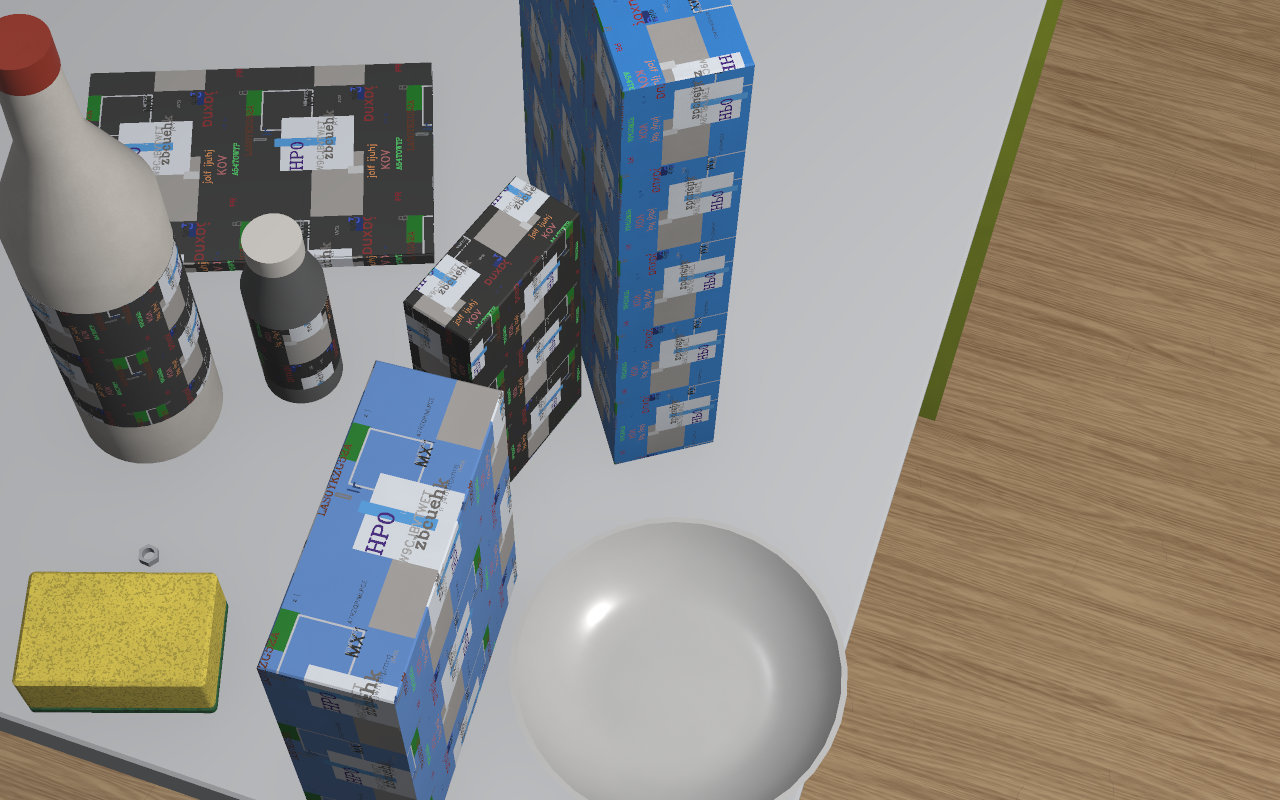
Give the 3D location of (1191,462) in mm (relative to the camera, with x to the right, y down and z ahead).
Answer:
(529, 60, 1923)

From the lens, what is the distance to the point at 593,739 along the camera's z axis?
995mm

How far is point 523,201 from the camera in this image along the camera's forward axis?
95.0 centimetres

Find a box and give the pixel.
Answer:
(508, 313)

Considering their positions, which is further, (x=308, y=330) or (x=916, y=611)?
(x=916, y=611)

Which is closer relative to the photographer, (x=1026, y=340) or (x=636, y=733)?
(x=636, y=733)

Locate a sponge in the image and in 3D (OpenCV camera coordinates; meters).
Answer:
(121,642), at (-0.253, 0.118, 0.980)

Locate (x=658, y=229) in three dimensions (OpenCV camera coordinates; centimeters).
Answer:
(0.8, -7.6, 89.3)

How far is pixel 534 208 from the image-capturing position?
0.948m

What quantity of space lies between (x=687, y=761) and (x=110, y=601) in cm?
29.6

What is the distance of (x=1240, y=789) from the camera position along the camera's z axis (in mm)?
1761

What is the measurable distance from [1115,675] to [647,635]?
0.904m

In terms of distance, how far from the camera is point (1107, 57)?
2.168m

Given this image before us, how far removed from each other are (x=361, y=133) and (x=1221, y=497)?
105.3 cm

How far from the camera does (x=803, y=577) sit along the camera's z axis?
101.5 cm

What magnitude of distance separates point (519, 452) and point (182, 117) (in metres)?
0.306

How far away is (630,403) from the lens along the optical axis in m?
1.024

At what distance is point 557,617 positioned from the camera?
3.330 feet

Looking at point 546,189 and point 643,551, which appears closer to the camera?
point 643,551
